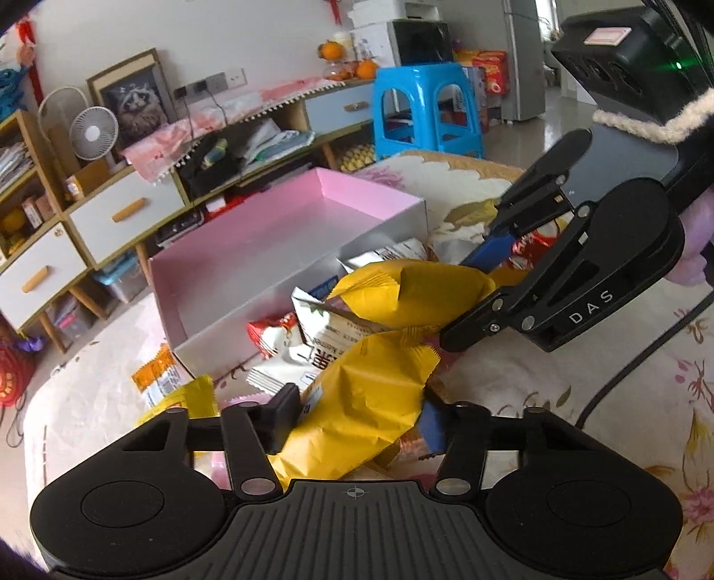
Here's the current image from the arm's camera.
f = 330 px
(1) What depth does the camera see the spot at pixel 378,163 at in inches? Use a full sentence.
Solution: The image puts the spot at pixel 378,163 at a depth of 20.9 in.
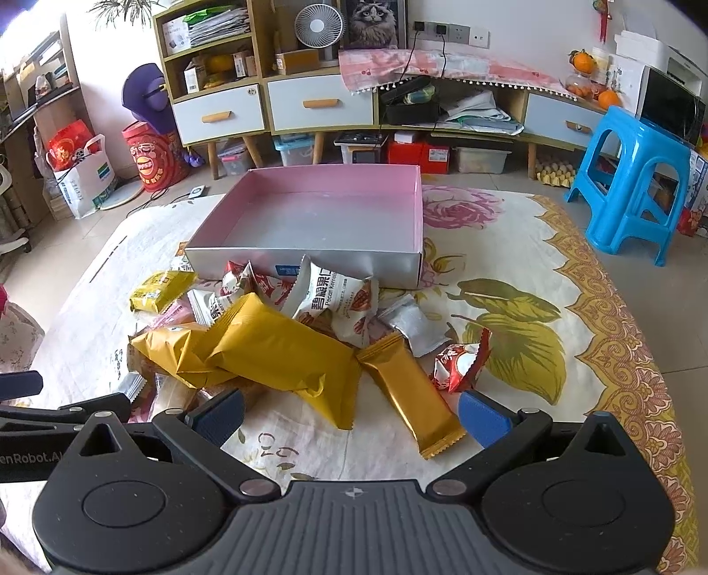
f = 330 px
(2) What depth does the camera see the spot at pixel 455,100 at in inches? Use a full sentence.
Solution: The image puts the spot at pixel 455,100 at a depth of 38.8 in.
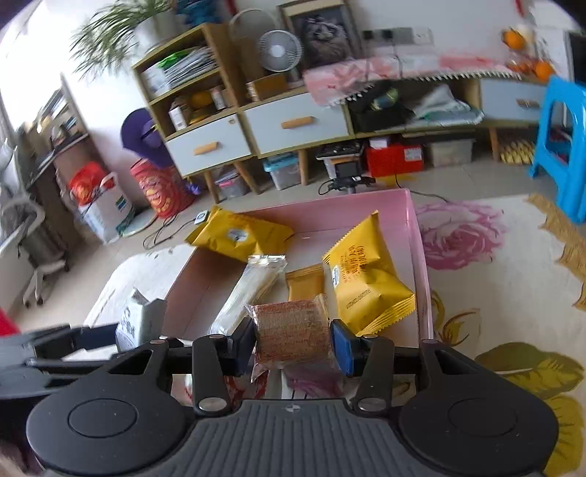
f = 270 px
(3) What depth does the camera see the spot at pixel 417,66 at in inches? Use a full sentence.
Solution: The image puts the spot at pixel 417,66 at a depth of 28.7 in.
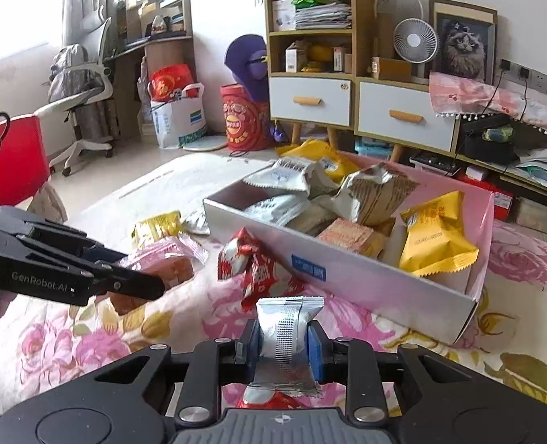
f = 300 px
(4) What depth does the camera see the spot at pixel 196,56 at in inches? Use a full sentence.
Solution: The image puts the spot at pixel 196,56 at a depth of 67.4 in.
